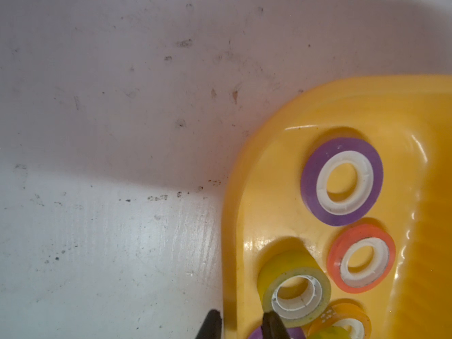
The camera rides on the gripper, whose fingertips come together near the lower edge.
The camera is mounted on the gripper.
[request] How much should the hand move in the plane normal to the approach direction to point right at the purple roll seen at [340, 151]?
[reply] Right by 6.1 cm, up by 4.8 cm.
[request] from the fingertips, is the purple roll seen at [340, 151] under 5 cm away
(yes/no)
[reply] No.
